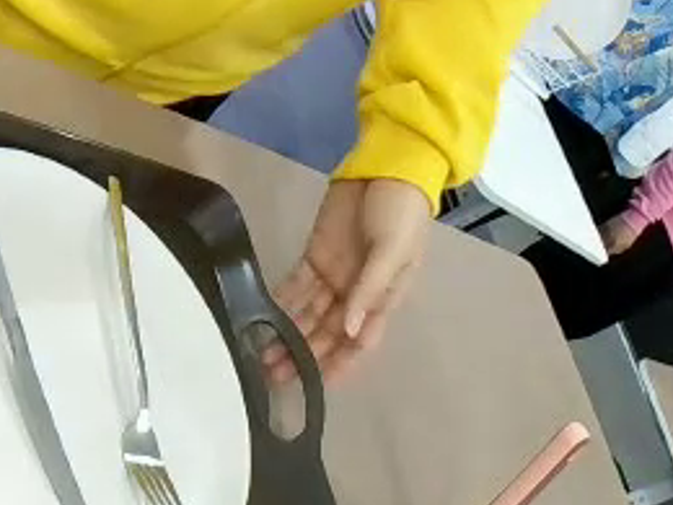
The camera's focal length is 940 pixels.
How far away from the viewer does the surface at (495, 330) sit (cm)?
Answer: 103.3 cm
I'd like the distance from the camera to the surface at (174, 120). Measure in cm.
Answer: 70.1 cm
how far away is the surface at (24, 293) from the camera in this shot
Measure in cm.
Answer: 48.2 cm
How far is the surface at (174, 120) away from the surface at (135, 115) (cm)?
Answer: 4.4 cm
